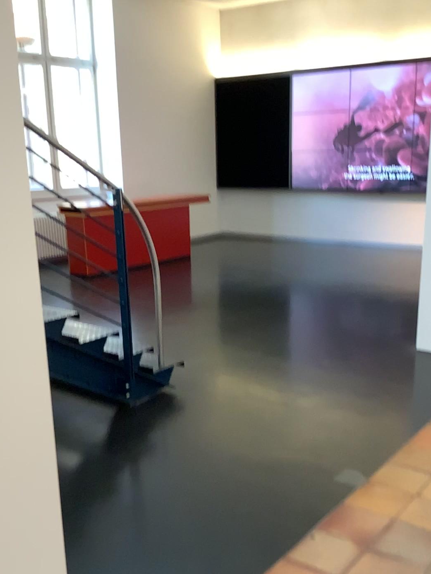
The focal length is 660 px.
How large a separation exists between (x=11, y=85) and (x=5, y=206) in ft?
0.82

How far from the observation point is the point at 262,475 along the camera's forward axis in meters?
3.17

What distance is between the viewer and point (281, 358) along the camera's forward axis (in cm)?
490

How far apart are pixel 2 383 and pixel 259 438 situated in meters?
2.36

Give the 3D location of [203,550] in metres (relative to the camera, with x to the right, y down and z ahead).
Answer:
(-0.05, 1.05, 2.60)

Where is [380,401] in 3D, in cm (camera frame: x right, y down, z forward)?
(104, 73, 413)

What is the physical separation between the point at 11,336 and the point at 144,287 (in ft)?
9.05

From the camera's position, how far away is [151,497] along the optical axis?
2988 millimetres

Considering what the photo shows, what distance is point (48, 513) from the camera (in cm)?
158

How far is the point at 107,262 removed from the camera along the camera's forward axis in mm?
3684

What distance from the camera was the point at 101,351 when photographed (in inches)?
153

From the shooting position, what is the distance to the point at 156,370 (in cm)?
416

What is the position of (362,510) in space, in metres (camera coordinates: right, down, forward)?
(0.64, 0.98, 2.85)

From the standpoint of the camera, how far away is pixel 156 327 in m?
4.32

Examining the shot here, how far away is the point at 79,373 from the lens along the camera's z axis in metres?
3.85
